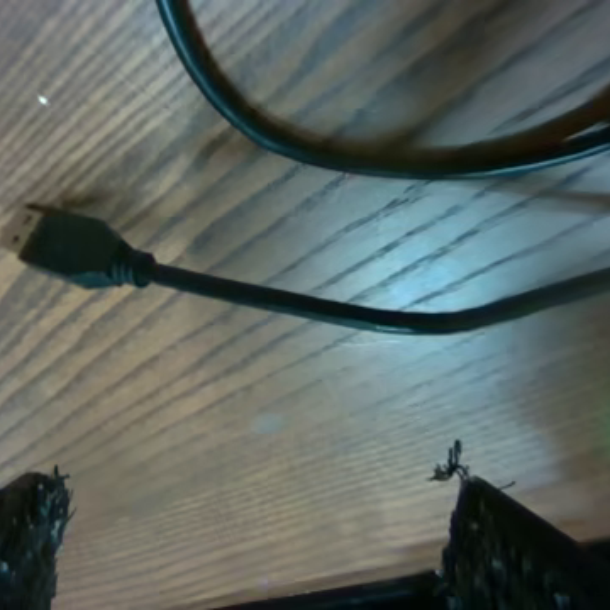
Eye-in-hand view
Range to the plug near 66,243? Give it in centimetres. A rough figure will do.
The distance from the camera to the plug near 66,243 is 13 cm.
